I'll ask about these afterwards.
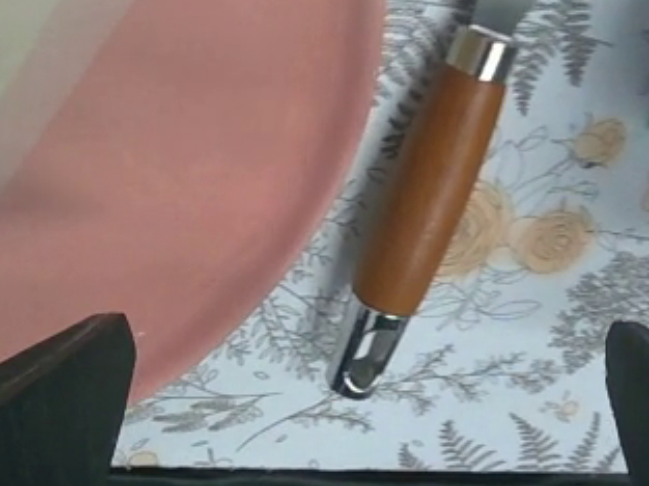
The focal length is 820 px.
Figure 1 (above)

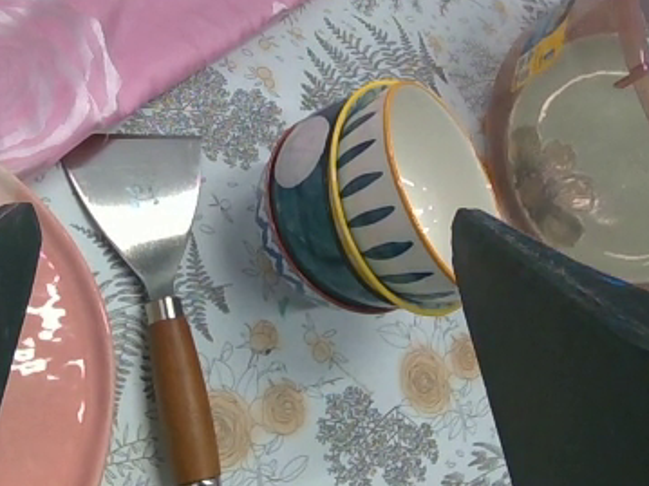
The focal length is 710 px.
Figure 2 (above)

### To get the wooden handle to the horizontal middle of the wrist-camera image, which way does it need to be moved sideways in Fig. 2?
right

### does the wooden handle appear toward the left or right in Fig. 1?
right

